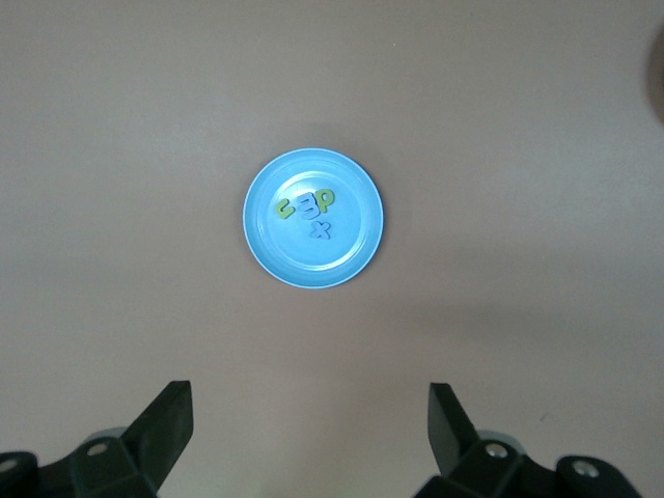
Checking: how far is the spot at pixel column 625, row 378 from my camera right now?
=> 60.9 cm
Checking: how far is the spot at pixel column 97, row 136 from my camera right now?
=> 59.3 cm
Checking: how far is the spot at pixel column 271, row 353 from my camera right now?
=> 63.0 cm
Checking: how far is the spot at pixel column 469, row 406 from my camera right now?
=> 62.8 cm
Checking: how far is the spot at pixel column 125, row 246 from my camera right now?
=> 61.6 cm
